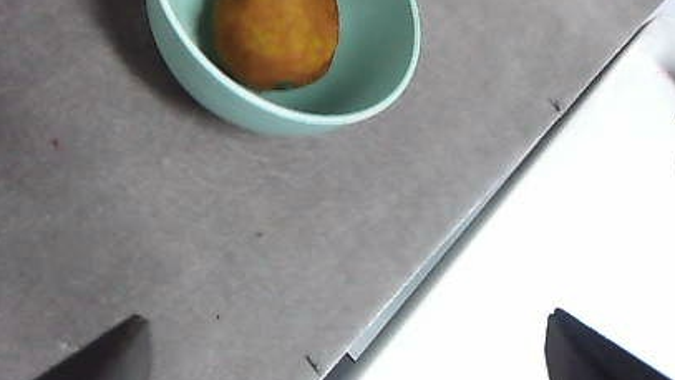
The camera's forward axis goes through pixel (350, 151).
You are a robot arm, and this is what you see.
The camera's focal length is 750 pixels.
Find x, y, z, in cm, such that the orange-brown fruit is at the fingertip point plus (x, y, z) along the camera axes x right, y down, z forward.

[-3.3, -9.0, 19.4]

